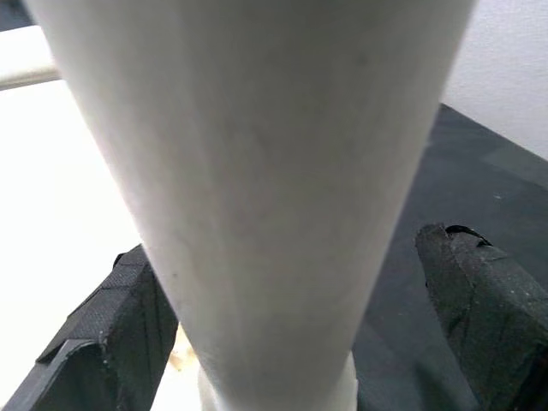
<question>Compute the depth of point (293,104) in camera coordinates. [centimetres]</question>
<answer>The depth of point (293,104) is 4.2 centimetres.</answer>
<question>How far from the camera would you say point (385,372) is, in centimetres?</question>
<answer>The z-distance from the camera to point (385,372) is 14.7 centimetres.</answer>
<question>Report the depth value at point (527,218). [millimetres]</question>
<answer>The estimated depth of point (527,218) from the camera is 208 millimetres.</answer>
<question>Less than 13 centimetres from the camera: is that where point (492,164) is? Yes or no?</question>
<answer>No</answer>
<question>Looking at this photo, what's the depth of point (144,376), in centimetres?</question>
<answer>Point (144,376) appears at a camera distance of 7.1 centimetres.</answer>
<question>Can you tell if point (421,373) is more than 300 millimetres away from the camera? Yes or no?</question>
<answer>No</answer>
